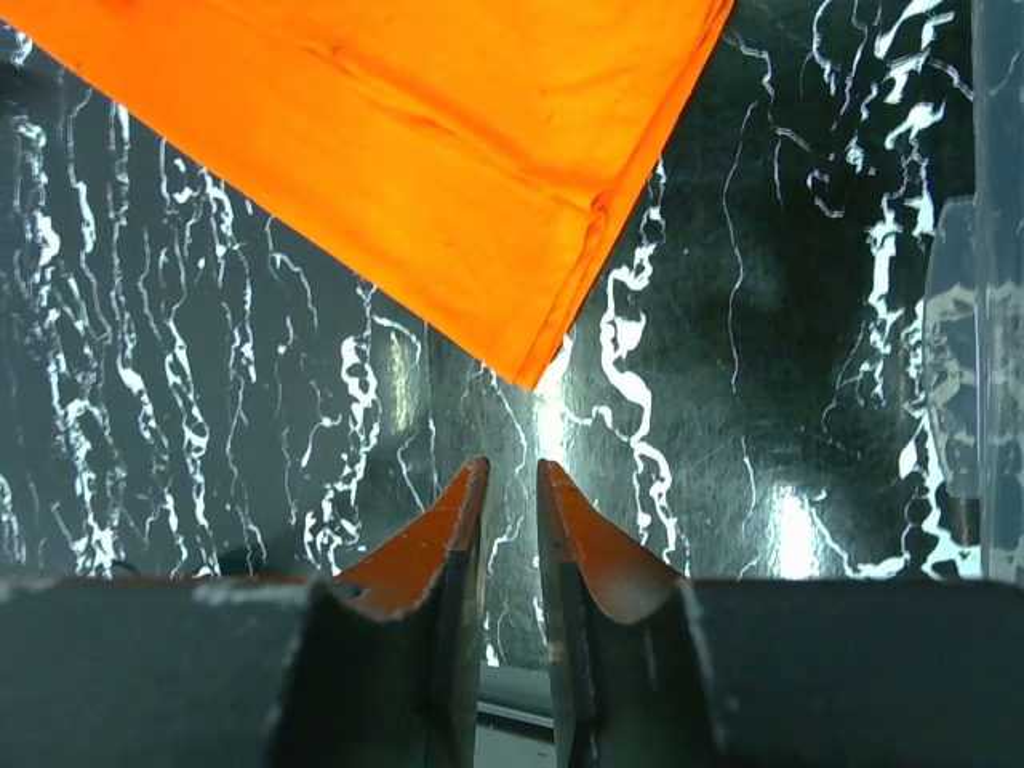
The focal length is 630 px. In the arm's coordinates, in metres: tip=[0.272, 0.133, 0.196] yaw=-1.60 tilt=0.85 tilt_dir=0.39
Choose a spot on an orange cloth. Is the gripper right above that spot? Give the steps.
Orange cloth: at (464, 148)
Spot straight below the gripper: (670, 391)
Error right in the image ≈ -0.109 m
Error up in the image ≈ 0.130 m
Image right, in the arm's axes = (cos(yaw), sin(yaw)) = (cos(-1.60), sin(-1.60)) = (-0.029, -1.000)
Image up, in the arm's axes = (-sin(yaw), cos(yaw)) = (1.000, -0.029)
Move = error right · image right + error up · image up = -0.109 · (-0.029, -1.000) + 0.130 · (1.000, -0.029) = (0.133, 0.105) m
Goal = tip + move = (0.272, 0.133) + (0.133, 0.105) = (0.405, 0.238) m
Distance to move = √(0.133² + 0.105²) = 0.169 m
Lined up (within 0.02 m)? 0.169 ≥ 0.02, so no
